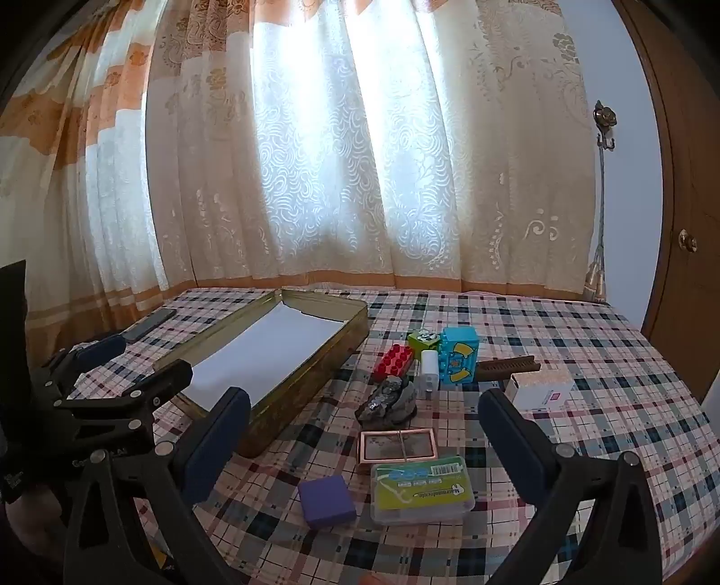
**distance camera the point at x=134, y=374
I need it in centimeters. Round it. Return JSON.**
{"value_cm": 35}

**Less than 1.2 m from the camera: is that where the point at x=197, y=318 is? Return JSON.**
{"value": true}

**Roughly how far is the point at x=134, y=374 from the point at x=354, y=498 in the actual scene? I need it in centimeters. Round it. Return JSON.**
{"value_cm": 42}

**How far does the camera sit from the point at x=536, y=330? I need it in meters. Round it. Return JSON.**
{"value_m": 0.41}

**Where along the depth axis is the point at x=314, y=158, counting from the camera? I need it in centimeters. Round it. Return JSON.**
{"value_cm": 54}

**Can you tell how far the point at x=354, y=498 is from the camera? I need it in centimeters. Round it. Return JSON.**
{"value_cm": 19}

